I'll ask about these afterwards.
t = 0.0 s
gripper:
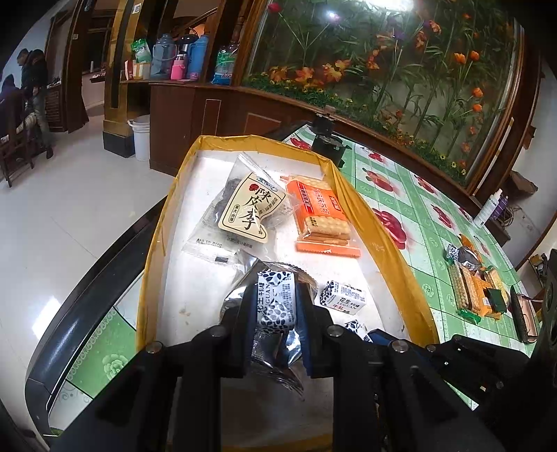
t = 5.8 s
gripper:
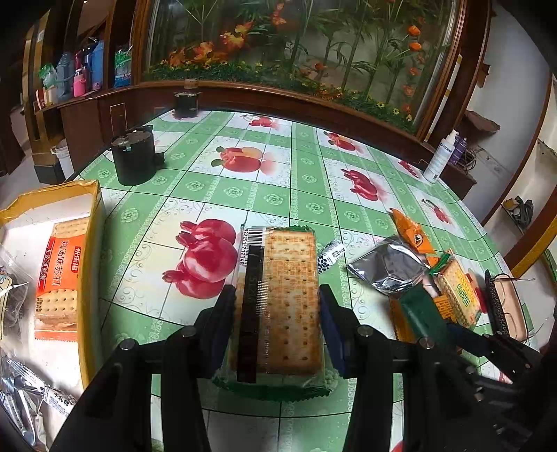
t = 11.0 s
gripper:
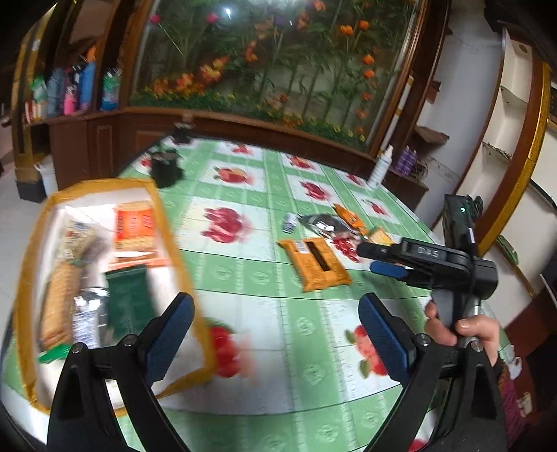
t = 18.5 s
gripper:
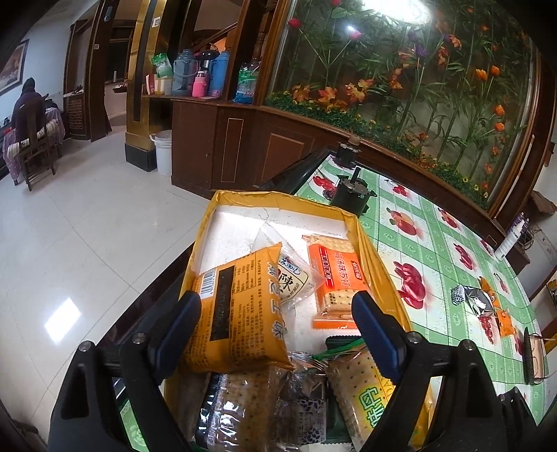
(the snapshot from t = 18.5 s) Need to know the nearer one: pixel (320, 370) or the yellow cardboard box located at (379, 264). pixel (320, 370)
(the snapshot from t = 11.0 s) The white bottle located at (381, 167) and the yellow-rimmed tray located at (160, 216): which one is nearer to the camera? yellow-rimmed tray
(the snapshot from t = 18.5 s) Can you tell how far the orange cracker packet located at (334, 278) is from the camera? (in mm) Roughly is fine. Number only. 212
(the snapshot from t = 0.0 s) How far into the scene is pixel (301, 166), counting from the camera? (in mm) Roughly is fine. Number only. 285
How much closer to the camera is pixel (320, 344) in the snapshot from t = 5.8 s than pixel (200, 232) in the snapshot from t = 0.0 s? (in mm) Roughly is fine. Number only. 80
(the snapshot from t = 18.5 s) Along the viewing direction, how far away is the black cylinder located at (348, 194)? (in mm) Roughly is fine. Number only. 322
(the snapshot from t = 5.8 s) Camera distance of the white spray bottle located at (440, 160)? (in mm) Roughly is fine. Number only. 435
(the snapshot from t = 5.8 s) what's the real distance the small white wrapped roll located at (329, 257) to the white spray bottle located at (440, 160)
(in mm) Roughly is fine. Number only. 527
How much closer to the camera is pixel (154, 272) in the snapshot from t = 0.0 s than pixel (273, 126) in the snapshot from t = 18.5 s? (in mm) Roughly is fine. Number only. 1126
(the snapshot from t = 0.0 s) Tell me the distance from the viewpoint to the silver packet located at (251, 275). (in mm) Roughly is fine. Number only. 138
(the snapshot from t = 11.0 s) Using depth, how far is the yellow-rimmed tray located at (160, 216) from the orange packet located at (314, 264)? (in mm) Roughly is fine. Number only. 212
